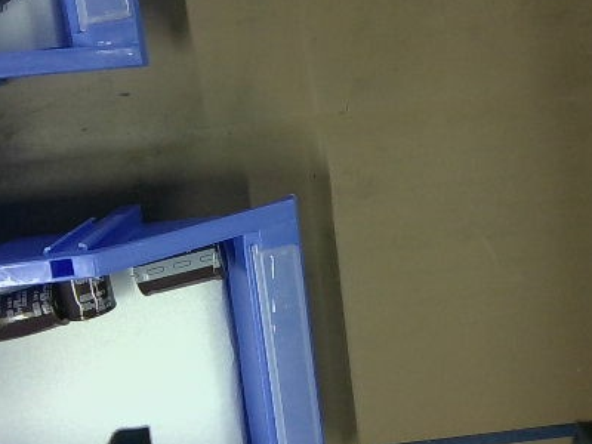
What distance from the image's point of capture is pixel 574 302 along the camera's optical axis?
0.469 metres

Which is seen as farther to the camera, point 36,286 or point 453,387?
point 453,387

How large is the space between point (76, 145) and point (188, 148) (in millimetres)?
73

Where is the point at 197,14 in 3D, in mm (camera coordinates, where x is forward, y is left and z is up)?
(430, 62, 132)

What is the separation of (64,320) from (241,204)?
0.429ft

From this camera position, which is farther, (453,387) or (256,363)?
(453,387)

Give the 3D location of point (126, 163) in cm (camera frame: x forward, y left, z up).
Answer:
(45.1, 11.1, 3.9)

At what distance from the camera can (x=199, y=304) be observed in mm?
440

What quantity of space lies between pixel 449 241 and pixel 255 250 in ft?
0.482

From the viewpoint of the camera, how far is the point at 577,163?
0.449 metres

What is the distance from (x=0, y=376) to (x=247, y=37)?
27.0 centimetres

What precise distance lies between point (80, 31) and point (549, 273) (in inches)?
13.15

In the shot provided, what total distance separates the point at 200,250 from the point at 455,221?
6.80 inches

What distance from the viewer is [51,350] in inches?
17.57

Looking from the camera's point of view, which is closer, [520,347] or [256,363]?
[256,363]

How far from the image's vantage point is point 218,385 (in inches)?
17.76

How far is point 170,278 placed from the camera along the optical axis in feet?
1.329

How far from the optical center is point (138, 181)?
0.453 m

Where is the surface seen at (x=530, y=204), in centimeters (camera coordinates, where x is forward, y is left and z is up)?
(45.5, -15.7, 1.1)

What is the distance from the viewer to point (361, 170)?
45.1 centimetres

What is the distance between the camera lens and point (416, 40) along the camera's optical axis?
17.04 inches
